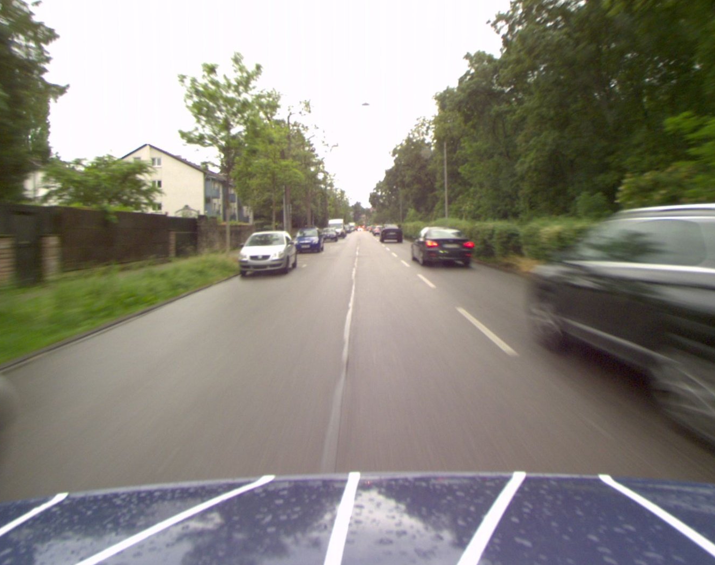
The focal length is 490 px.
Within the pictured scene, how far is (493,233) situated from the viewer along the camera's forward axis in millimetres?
17878

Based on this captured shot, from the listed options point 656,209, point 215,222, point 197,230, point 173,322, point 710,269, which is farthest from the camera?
point 215,222

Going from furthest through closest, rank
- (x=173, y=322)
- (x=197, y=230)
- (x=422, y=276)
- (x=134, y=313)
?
(x=197, y=230)
(x=422, y=276)
(x=134, y=313)
(x=173, y=322)

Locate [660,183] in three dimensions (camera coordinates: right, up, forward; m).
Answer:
(10.86, 3.56, 17.31)

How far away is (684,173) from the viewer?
59.2 ft

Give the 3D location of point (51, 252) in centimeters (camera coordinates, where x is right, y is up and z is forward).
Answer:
(-843, 83, 1335)

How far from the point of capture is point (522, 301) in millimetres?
10506

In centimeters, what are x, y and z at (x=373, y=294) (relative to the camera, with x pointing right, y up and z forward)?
(35, -27, 1146)

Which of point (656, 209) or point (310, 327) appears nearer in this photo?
point (310, 327)

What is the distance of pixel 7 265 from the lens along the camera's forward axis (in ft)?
38.4

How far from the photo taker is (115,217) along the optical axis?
16.6 meters

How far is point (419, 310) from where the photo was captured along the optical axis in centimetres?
945

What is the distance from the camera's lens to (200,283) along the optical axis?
13.6 meters

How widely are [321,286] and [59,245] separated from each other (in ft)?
24.7

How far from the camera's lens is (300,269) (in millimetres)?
18972

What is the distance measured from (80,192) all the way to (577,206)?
89.1 ft

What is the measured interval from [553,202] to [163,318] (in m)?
28.4

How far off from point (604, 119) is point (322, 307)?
2752cm

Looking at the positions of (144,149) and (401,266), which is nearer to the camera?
(401,266)

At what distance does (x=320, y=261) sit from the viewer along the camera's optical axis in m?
22.8

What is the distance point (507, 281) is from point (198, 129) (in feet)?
43.0

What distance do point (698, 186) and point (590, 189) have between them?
1009 centimetres

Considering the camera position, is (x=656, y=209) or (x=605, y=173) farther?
(x=605, y=173)
